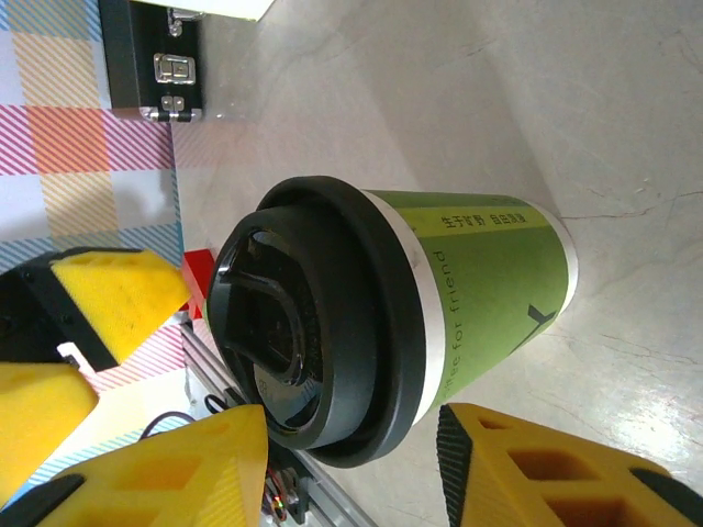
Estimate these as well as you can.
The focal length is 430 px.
Q1. Taking point column 226, row 289 as the closer one, how much farther is point column 568, row 305?
A1. Approximately 35 mm

Q2. dist point column 80, row 172 to point column 536, row 63?
A2. Approximately 632 mm

Q3. Checking: how far is point column 536, row 63 from my camera right now?
A3. Approximately 177 mm

Q4. distance camera point column 80, row 172
A4. Approximately 610 mm

